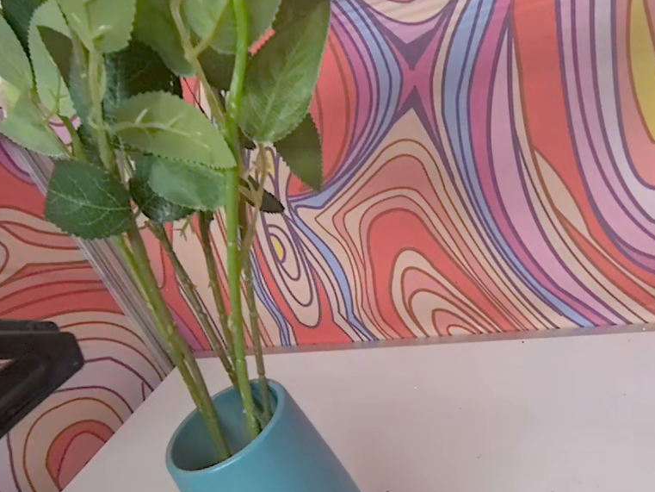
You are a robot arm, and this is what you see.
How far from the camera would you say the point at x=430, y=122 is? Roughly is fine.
0.62 meters.
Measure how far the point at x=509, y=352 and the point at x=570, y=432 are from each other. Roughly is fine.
0.15 meters.
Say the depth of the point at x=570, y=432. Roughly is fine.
0.48 meters.
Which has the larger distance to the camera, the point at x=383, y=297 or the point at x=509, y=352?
The point at x=383, y=297.
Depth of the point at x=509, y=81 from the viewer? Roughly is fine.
0.56 meters.
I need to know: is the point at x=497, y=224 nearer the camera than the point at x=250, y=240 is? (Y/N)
N.
